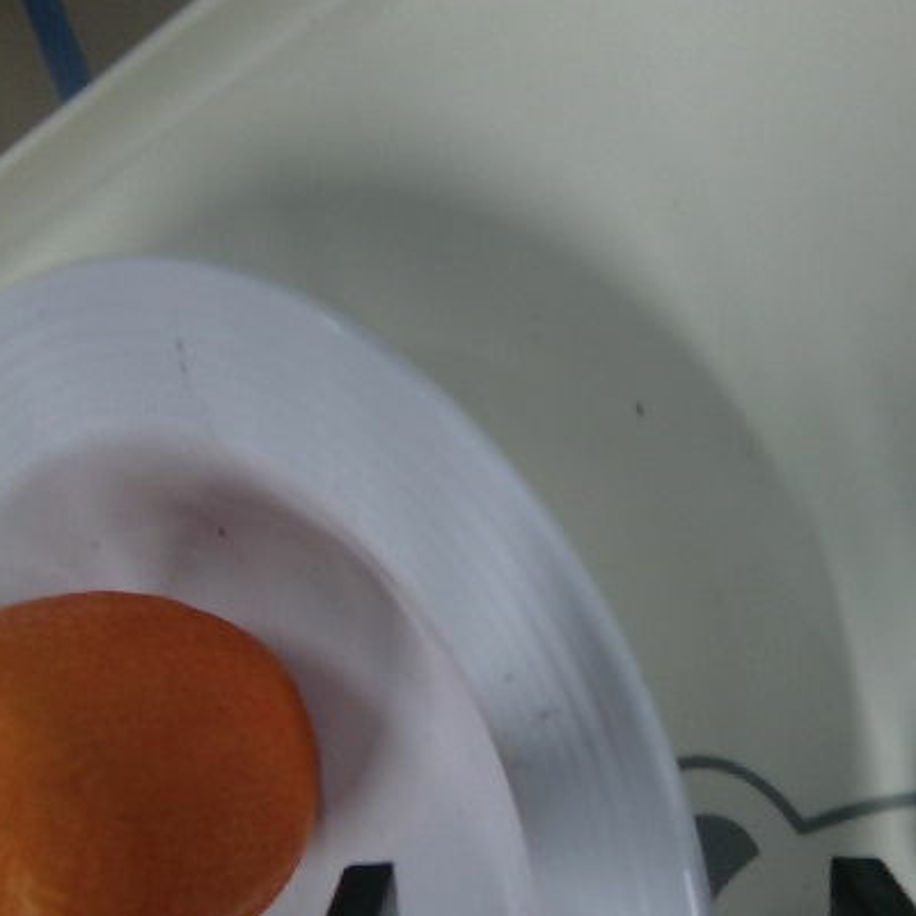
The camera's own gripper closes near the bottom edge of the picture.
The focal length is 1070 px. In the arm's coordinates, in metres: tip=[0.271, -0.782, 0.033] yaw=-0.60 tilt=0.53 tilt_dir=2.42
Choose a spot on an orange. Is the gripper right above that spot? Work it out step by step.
Orange: at (85, 777)
Going straight down, the gripper lands at: (609, 910)
Gap right in the image ≈ -0.070 m
Gap up in the image ≈ 0.021 m
Image right, in the arm's axes = (cos(yaw), sin(yaw)) = (cos(-0.60), sin(-0.60)) = (0.825, -0.565)
Image up, in the arm's axes = (-sin(yaw), cos(yaw)) = (0.565, 0.825)
Move = gap right × image right + gap up × image up = -0.070 × (0.825, -0.565) + 0.021 × (0.565, 0.825) = (-0.046, 0.057) m
New position = tip + move = (0.271, -0.782) + (-0.046, 0.057) = (0.225, -0.725) m
Distance to move = √((-0.046)² + 0.057²) = 0.073 m
Lined up (within 0.02 m)? 0.073 ≥ 0.02, so no
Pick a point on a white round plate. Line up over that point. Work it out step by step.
White round plate: at (138, 424)
Going straight down, the gripper lands at: (609, 910)
Gap right in the image ≈ -0.087 m
Gap up in the image ≈ 0.076 m
Image right, in the arm's axes = (cos(yaw), sin(yaw)) = (cos(-0.60), sin(-0.60)) = (0.825, -0.565)
Image up, in the arm's axes = (-sin(yaw), cos(yaw)) = (0.565, 0.825)
Move = gap right × image right + gap up × image up = -0.087 × (0.825, -0.565) + 0.076 × (0.565, 0.825) = (-0.029, 0.112) m
New position = tip + move = (0.271, -0.782) + (-0.029, 0.112) = (0.242, -0.670) m
Distance to move = √((-0.029)² + 0.112²) = 0.116 m
Lined up to begin with (within 0.02 m)? 0.116 ≥ 0.02, so no
